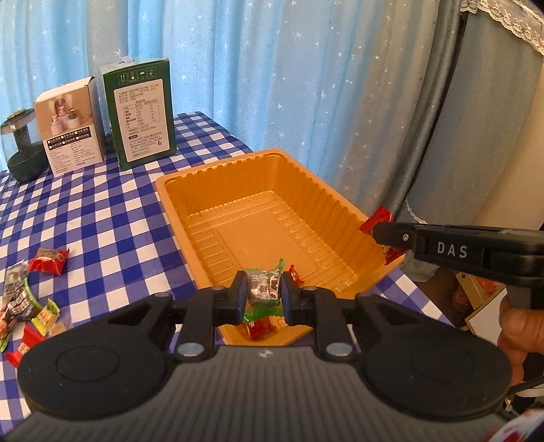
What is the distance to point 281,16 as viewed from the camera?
60.3cm

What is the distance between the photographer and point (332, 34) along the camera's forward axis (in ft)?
2.235

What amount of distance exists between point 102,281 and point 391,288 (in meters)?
0.376

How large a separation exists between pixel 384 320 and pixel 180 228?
9.24 inches

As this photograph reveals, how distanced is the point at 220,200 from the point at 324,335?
1.112 ft

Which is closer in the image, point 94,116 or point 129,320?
point 129,320

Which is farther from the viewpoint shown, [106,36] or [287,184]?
[106,36]

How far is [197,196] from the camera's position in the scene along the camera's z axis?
0.364 metres

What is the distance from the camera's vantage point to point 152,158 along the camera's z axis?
472 mm

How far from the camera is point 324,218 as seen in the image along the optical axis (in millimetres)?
348

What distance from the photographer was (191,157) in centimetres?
49.6

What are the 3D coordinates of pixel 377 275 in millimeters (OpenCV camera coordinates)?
(115, 61, 237)

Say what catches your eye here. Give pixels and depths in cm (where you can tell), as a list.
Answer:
- silver-and-green packet [264,289]: 13.8 cm
- green carton [145,116]: 41.3 cm
- orange plastic tray [190,201]: 36.2 cm
- dark glass-topped appliance [22,146]
- white carton [70,126]: 38.9 cm
- starred blue curtain [272,68]: 73.0 cm

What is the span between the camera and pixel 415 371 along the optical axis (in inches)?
1.79

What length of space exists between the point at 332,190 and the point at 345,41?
723 mm

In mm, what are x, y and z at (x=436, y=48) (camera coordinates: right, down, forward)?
(711, -691, 699)

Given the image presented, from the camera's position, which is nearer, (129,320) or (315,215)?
(129,320)

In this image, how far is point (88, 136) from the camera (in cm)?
42.6
